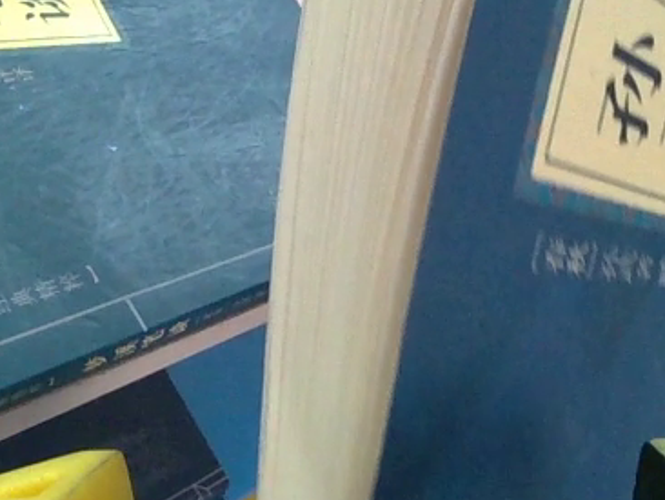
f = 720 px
Sideways direction to move the gripper toward the book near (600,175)? right
If the gripper moves 33 millimeters straight forward, do its fingertips undershoot the position level with the book? No
